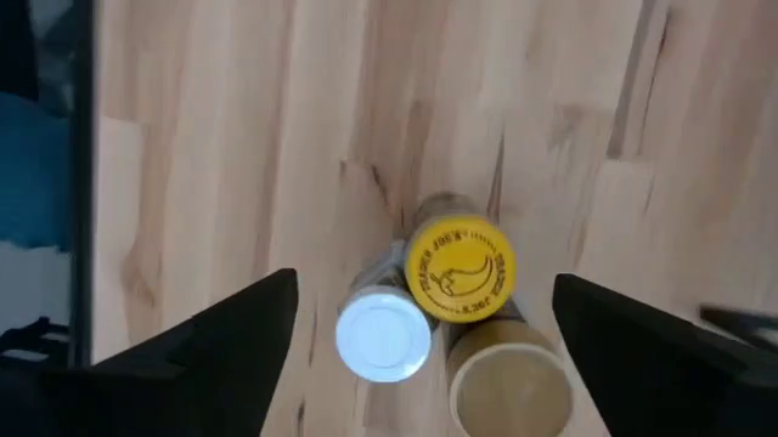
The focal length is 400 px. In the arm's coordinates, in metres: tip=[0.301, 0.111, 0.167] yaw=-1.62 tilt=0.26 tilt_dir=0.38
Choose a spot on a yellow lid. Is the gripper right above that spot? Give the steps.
Yellow lid: pixel (460, 262)
Where the gripper would land: (431, 245)
Error right in the picture ≈ 0.012 m
Error up in the picture ≈ -0.007 m
Picture right, in the arm's axes = (cos(yaw), sin(yaw)) = (cos(-1.62), sin(-1.62)) = (-0.049, -0.999)
Picture up, in the arm's axes = (-sin(yaw), cos(yaw)) = (0.999, -0.049)
Move = error right · picture right + error up · picture up = 0.012 · (-0.049, -0.999) + (-0.007) · (0.999, -0.049) = (-0.008, -0.012) m
Target = tip + move = (0.301, 0.111) + (-0.008, -0.012) = (0.293, 0.099) m
Distance to move = √((-0.008)² + (-0.012)²) = 0.014 m
Lined up (within 0.02 m)? 0.014 < 0.02, so yes
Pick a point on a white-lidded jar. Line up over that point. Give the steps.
White-lidded jar: pixel (384, 325)
Where the gripper would land: (431, 245)
Error right in the picture ≈ -0.021 m
Error up in the picture ≈ -0.038 m
Picture right, in the arm's axes = (cos(yaw), sin(yaw)) = (cos(-1.62), sin(-1.62)) = (-0.049, -0.999)
Picture up, in the arm's axes = (-sin(yaw), cos(yaw)) = (0.999, -0.049)
Move = error right · picture right + error up · picture up = -0.021 · (-0.049, -0.999) + (-0.038) · (0.999, -0.049) = (-0.037, 0.023) m
Target = tip + move = (0.301, 0.111) + (-0.037, 0.023) = (0.264, 0.134) m
Distance to move = √((-0.037)² + 0.023²) = 0.044 m
Lined up before moving (within 0.02 m)? 0.044 ≥ 0.02, so no
